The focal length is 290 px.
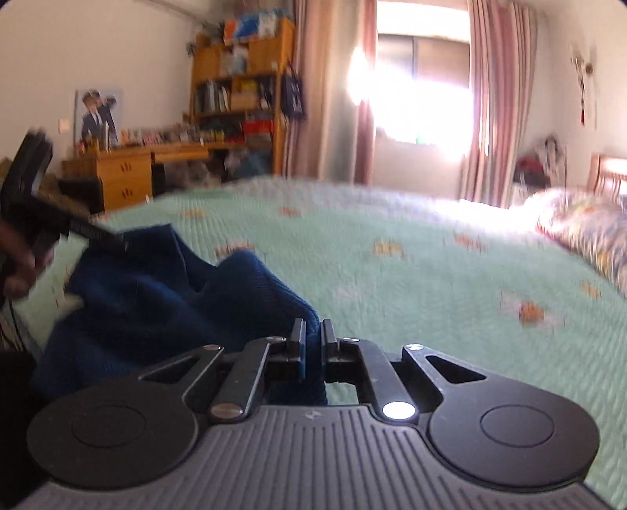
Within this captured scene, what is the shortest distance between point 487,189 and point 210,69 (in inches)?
105.10

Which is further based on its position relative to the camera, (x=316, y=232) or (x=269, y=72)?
(x=269, y=72)

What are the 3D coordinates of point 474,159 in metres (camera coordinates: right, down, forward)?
(1.334, -0.809, 2.091)

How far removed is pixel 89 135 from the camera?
144.9 centimetres

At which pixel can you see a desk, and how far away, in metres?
[129, 165], 1.399 metres

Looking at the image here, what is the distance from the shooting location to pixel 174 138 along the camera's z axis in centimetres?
214.4

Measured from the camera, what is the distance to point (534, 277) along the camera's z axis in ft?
1.754

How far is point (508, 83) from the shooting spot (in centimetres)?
171.8

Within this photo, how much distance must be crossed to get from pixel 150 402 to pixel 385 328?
13.20 inches

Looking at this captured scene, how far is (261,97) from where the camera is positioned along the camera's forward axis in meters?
2.256

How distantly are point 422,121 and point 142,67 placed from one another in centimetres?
260.1

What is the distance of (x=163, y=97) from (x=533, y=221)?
2821 mm

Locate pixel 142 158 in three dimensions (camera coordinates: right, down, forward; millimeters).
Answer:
(-1042, -590, 1487)

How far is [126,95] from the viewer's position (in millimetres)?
1652

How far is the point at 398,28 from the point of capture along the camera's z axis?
7.647 ft

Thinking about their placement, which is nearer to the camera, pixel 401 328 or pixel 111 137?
pixel 401 328

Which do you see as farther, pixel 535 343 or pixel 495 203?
pixel 495 203

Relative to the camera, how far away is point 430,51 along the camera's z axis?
2.431 m
